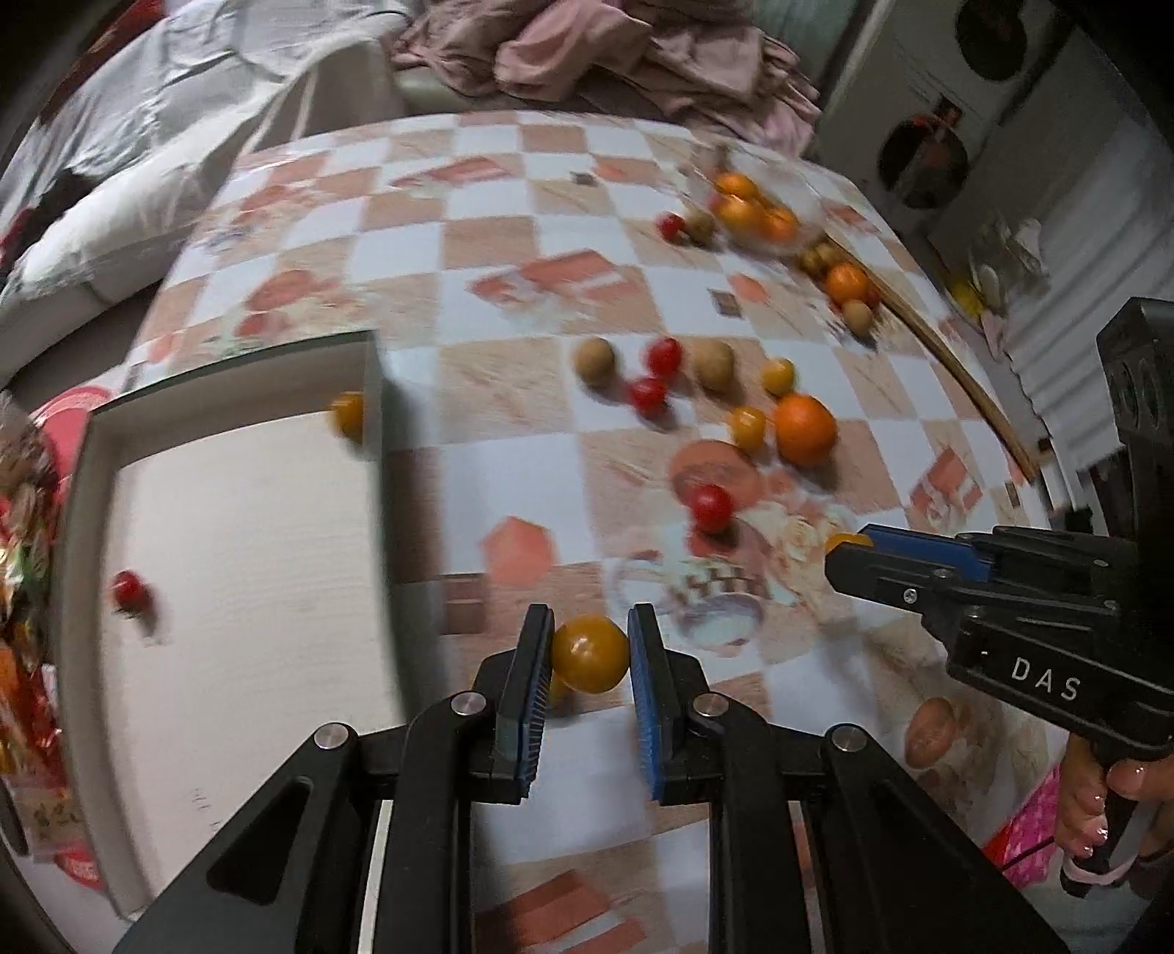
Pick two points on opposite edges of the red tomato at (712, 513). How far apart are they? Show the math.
True span ~ 2.2 cm
Endpoints: (712, 484), (712, 533)
Span in the image = 533 - 484 = 49 px
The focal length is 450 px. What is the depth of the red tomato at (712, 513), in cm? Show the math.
Depth = focal length * true span / span in the image = 450 * 2.2 / 49 = 20.2 cm
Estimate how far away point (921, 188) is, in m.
1.17
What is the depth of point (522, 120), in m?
0.34
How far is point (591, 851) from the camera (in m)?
0.15
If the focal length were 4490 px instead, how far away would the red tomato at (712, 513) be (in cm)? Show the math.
Depth = focal length * true span / span in the image = 4490 * 2.2 / 49 = 201.6 cm
